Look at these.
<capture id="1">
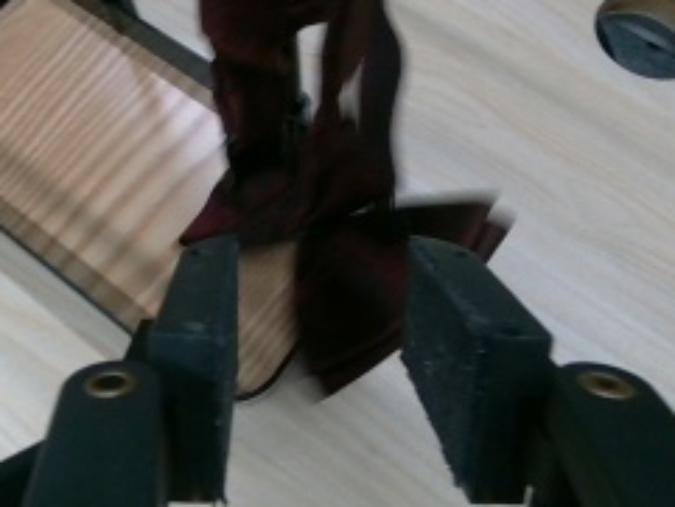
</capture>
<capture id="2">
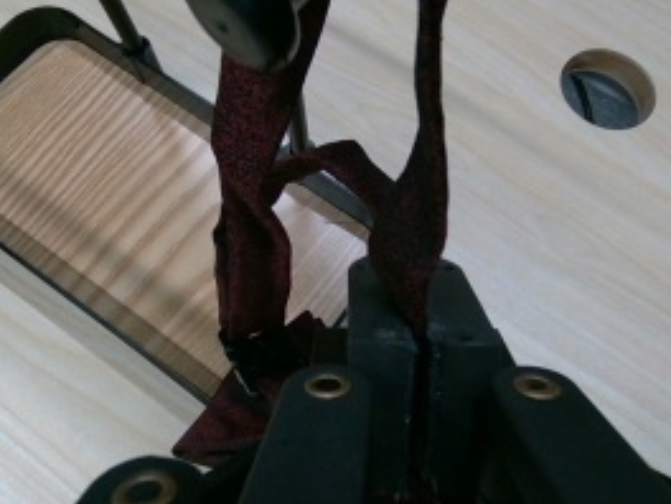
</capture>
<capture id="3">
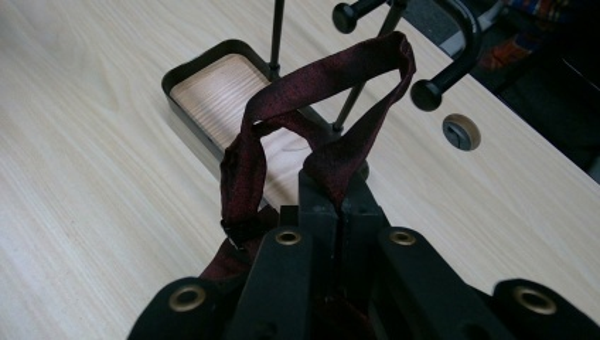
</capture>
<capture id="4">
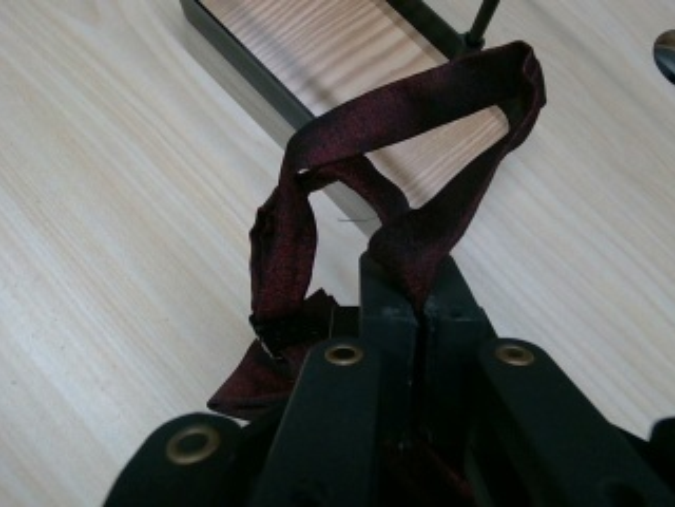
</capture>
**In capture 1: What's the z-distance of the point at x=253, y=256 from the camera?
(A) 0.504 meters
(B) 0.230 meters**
B

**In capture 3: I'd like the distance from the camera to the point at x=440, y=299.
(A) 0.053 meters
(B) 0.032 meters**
A

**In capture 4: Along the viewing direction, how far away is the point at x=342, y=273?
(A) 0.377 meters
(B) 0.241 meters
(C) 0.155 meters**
B

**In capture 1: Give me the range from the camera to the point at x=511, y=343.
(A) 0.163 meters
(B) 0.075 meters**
B

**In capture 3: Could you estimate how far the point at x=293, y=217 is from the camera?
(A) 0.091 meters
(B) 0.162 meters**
A

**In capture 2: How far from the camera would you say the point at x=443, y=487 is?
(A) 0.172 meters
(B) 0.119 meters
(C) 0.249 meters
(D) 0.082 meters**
D

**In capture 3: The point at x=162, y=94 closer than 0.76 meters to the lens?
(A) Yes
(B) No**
A

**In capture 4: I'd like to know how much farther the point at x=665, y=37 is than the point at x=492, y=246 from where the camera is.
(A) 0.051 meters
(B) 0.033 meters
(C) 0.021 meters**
A

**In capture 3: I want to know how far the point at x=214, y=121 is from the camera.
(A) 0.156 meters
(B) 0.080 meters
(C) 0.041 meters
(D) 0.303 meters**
D

